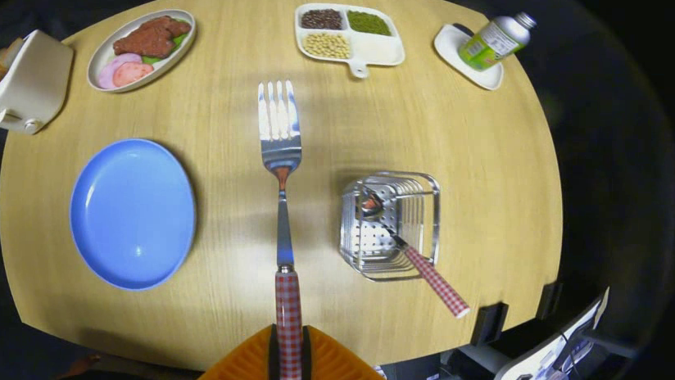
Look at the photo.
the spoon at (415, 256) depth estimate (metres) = 0.236
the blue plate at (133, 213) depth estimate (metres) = 0.267
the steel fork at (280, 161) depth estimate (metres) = 0.142
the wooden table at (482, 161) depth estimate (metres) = 0.355
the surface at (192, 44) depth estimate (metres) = 0.316
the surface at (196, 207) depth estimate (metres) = 0.289
